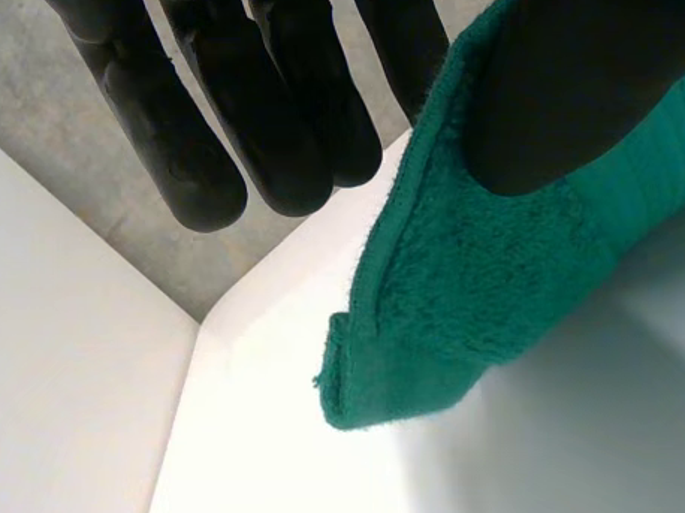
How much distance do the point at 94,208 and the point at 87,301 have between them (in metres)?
0.12

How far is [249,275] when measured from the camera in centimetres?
66.3

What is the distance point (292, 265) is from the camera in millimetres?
579

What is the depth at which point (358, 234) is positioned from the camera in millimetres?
511

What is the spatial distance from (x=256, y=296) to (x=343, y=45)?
27.2cm

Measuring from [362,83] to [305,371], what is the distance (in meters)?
0.34

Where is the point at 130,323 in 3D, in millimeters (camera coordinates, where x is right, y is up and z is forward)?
(-207, -65, 587)

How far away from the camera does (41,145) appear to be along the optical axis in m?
0.60

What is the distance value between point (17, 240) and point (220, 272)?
211 millimetres

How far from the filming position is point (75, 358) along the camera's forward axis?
0.51m

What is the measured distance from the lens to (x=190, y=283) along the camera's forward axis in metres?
0.68

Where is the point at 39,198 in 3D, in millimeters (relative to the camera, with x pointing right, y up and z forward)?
(-304, 59, 595)

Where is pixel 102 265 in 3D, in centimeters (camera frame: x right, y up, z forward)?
(-24.6, -0.9, 61.1)

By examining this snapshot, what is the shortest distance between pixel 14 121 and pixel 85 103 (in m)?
0.07

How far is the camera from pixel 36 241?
1.817 ft

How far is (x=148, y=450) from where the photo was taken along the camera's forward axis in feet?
1.66

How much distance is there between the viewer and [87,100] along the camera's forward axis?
593 millimetres

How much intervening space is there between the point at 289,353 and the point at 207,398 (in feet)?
0.34
